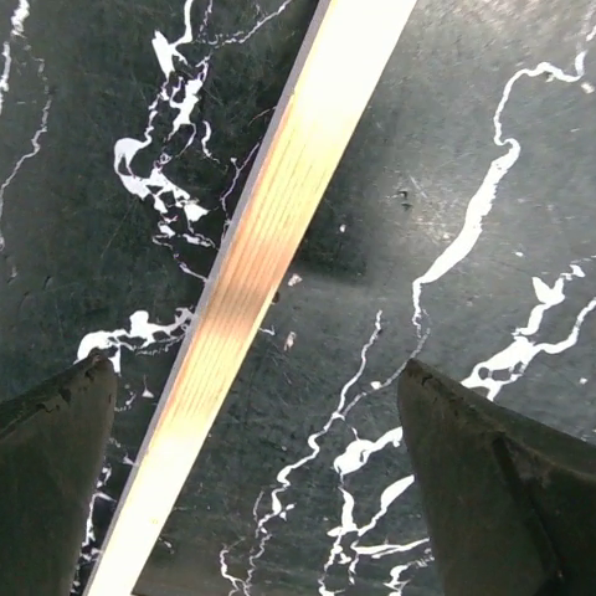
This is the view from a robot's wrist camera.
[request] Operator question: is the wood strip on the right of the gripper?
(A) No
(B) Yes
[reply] (B) Yes
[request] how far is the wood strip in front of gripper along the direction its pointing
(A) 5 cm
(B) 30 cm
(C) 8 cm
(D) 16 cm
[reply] (A) 5 cm
